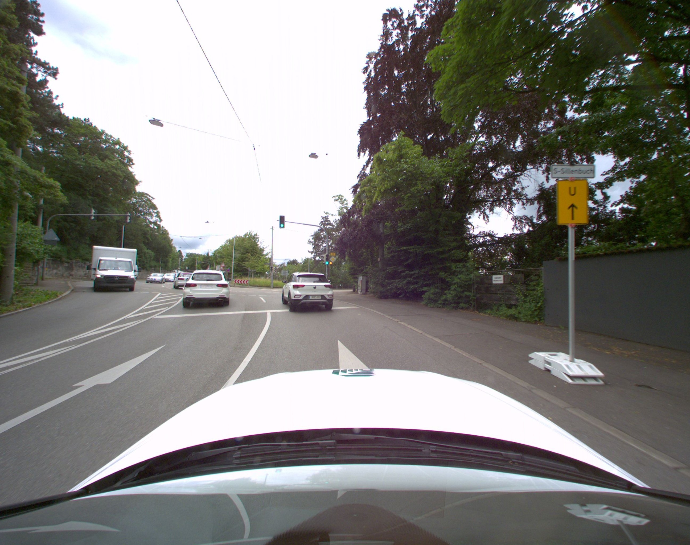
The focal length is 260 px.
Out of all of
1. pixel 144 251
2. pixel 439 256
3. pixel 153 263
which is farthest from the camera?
pixel 153 263

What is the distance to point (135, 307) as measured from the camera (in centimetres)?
1117

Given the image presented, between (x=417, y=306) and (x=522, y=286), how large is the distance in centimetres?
434

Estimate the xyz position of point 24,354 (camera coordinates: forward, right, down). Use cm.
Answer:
(514, -648, 165)

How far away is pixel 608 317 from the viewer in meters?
5.92

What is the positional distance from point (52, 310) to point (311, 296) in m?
10.5

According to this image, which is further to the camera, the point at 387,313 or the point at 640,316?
the point at 387,313

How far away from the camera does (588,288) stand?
20.9ft

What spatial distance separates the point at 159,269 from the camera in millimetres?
65537

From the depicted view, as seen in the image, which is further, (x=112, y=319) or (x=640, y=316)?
(x=112, y=319)

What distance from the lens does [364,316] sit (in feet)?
29.6

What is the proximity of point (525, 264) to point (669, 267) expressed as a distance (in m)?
5.20

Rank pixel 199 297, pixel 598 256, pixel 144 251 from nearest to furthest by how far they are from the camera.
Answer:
pixel 598 256, pixel 199 297, pixel 144 251

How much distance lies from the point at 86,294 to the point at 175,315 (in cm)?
1002

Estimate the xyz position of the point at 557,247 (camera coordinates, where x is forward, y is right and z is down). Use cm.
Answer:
(1142, 920, -103)

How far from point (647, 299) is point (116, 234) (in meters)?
59.6

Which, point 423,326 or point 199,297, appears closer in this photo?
point 423,326

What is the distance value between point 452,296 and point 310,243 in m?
49.0

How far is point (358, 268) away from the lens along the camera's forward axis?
2151 cm

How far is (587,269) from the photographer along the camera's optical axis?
252 inches

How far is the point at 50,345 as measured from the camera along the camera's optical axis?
5.88 m

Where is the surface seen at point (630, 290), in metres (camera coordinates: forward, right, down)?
(5.54, 6.02, 0.41)

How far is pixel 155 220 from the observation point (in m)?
79.0
